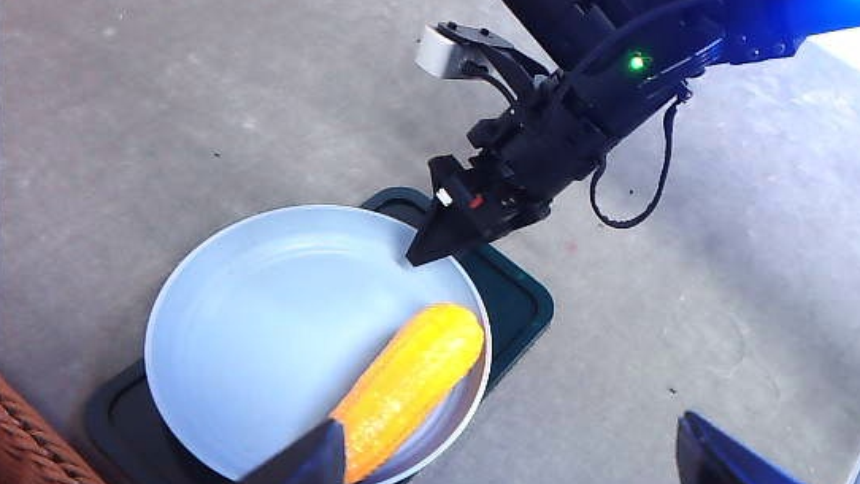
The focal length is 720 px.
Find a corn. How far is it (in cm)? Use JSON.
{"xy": [440, 341], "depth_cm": 43.7}
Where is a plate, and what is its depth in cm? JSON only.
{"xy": [273, 316], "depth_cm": 47.2}
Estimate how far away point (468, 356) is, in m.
0.445
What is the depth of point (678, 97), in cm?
38.8
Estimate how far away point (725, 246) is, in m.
0.613
